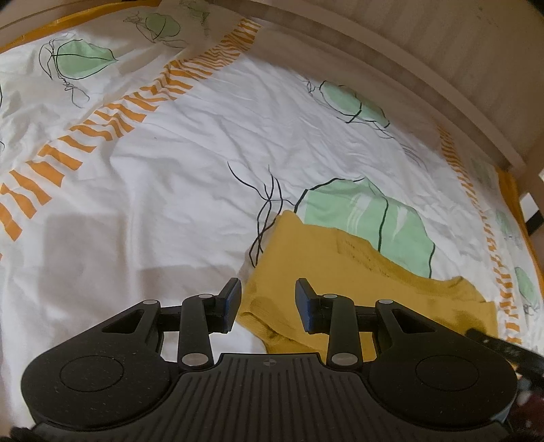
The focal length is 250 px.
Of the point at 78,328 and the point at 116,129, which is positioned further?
the point at 116,129

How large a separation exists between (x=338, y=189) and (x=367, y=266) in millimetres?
122

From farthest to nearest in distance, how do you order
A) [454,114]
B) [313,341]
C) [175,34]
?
[454,114] > [175,34] > [313,341]

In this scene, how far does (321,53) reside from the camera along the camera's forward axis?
73.6 centimetres

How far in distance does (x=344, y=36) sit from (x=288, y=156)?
790mm

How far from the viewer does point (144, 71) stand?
0.40m

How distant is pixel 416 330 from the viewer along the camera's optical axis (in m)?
0.08

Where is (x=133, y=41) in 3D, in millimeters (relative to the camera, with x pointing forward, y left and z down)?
(388, 300, -415)

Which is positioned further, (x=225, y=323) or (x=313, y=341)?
(x=313, y=341)

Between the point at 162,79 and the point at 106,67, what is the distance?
0.13 metres

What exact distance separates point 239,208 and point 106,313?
0.18 metres

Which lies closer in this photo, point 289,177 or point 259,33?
point 289,177

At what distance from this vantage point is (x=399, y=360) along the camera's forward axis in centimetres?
5.6

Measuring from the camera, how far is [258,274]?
22.0 centimetres

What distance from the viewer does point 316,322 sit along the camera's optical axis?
0.345ft

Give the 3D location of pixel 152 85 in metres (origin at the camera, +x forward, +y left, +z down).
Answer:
(0.379, 0.213, -0.264)

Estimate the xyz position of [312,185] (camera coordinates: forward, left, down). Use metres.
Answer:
(0.351, -0.062, -0.061)

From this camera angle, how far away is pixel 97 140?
252 millimetres

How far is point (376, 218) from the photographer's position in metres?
0.34

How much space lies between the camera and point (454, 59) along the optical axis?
25.32 inches

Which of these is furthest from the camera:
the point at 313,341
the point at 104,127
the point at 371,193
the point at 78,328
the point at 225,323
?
the point at 371,193

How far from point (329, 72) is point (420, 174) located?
0.48 metres

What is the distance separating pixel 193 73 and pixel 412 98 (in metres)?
0.83
